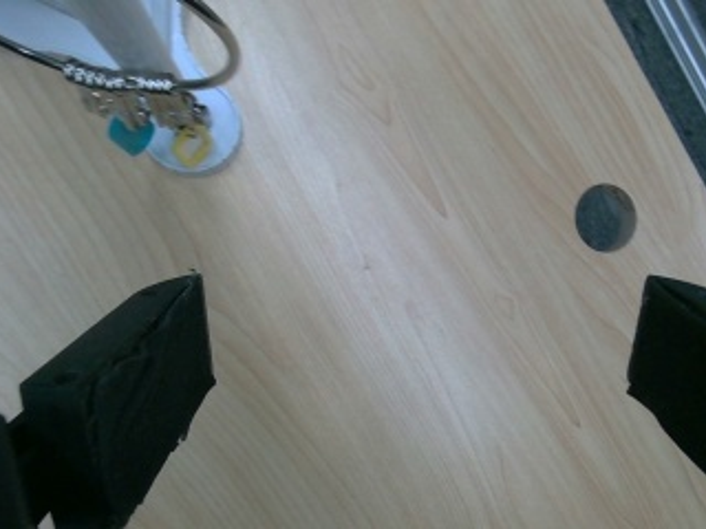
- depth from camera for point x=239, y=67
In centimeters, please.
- 30.2 centimeters
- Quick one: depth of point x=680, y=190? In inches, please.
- 13.5 inches
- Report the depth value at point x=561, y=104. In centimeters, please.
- 33.2 centimeters
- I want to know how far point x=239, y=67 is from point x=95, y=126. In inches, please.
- 3.6 inches
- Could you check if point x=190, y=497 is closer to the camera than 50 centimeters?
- yes
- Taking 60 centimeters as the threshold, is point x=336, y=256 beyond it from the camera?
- no
